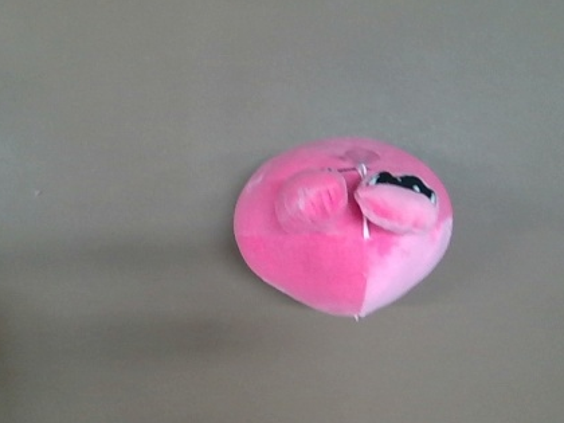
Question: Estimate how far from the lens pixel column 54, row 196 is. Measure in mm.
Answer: 535 mm

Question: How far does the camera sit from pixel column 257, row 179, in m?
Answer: 0.451 m

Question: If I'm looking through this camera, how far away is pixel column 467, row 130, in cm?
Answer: 52.3 cm

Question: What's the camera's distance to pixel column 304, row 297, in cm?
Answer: 43.7 cm

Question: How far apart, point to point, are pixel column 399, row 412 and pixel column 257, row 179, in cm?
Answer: 29.6 cm

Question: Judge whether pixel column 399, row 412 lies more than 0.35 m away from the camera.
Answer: yes

